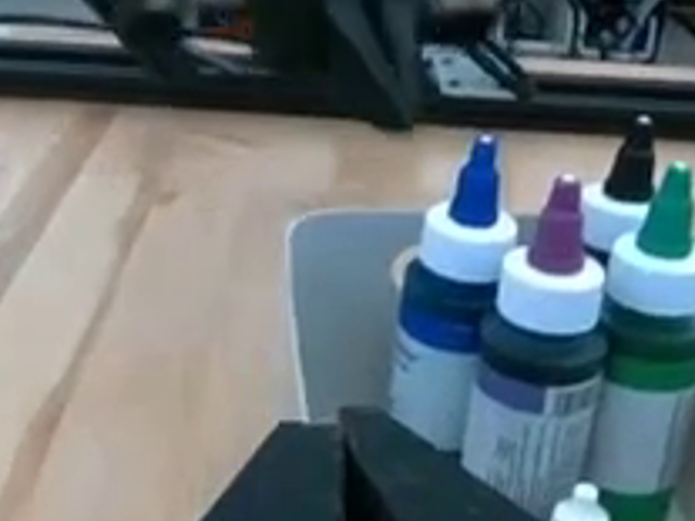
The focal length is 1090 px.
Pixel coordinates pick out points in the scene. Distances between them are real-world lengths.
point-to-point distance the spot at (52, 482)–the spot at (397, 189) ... 12.1 inches.
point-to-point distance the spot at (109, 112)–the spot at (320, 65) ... 11.5 inches.
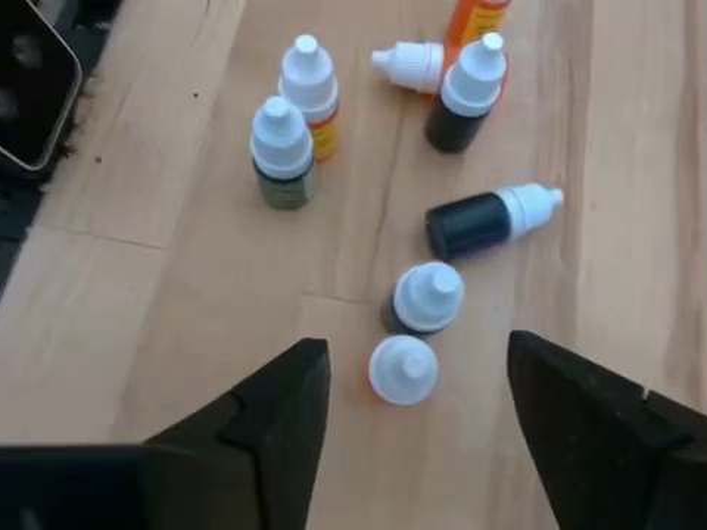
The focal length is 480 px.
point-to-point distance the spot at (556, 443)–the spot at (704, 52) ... 8.0 inches.
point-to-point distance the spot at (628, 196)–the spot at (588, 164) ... 0.8 inches.
